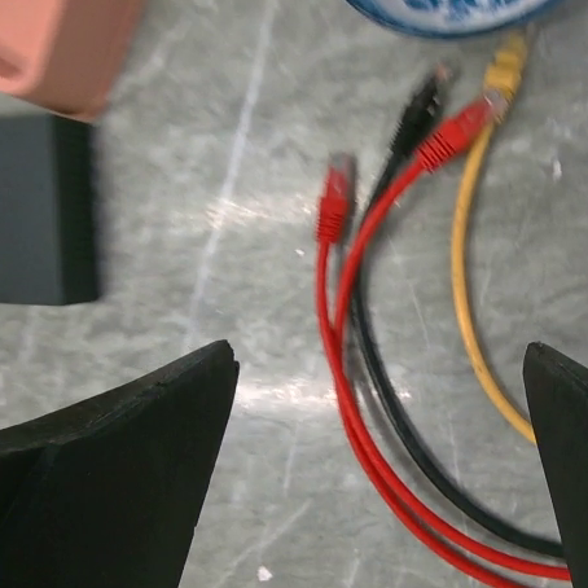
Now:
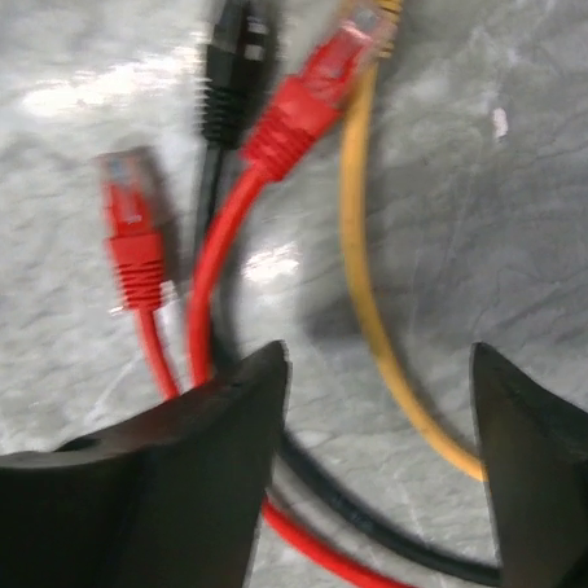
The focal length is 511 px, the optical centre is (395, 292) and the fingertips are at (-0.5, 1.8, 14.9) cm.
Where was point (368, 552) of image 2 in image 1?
[414, 487]
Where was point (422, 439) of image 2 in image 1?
[477, 385]
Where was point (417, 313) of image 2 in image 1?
[488, 284]
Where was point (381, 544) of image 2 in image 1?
[428, 480]
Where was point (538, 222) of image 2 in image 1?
[573, 232]
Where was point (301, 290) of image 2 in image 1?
[418, 256]
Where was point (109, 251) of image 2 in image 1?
[317, 205]
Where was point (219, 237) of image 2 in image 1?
[386, 201]
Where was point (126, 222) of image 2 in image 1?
[333, 189]
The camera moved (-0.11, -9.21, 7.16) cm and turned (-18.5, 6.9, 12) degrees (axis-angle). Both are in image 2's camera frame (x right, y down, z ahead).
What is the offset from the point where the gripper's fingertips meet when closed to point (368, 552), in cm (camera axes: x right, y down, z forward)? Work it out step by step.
Same point in image 1: (414, 487)
Lens distortion: small
Corrected for the turn = (414, 487) rotated by (18.5, -6.9, -12) degrees = (374, 313)
Disparity in y = 313 - 552 = -239 px
Pixels from centre = 313 - 292 = 21 px
Depth = (focal length * move down - pixels from centre * move ahead) / disparity = (511 * (-9.21) - 21 * 7.16) / (-239) = (-4706.31 - 150.36) / (-239) = -4856.67 / (-239) = 20.3 cm
Right of the camera = (x - centre x) * depth / focal length = (368 - 395) * 20.3 / 511 = -1.1 cm
Down from the camera = (y - centre y) * depth / focal length = (552 - 292) * 20.3 / 511 = 10.3 cm
Offset = (right, down, depth) - fingertips = (-1.1, 10.3, 20.3) - (-0.5, 1.8, 14.9) = (-0.6, 8.5, 5.4) cm
Between the fingers? no
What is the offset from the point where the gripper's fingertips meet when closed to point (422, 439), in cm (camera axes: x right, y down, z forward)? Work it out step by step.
Same point in image 1: (477, 385)
Lens distortion: small
Corrected for the turn = (477, 385) rotated by (18.5, -6.9, -12) degrees = (415, 207)
Disparity in y = 207 - 439 = -232 px
Pixels from centre = 207 - 292 = -85 px
Depth = (focal length * move down - pixels from centre * move ahead) / disparity = (511 * (-9.21) - (-85) * 7.16) / (-232) = (-4706.31 - (-608.6)) / (-232) = -4097.71 / (-232) = 17.7 cm
Right of the camera = (x - centre x) * depth / focal length = (422 - 395) * 17.7 / 511 = 0.9 cm
Down from the camera = (y - centre y) * depth / focal length = (439 - 292) * 17.7 / 511 = 5.1 cm
Offset = (right, down, depth) - fingertips = (0.9, 5.1, 17.7) - (-0.5, 1.8, 14.9) = (1.4, 3.3, 2.8) cm
Between the fingers? no
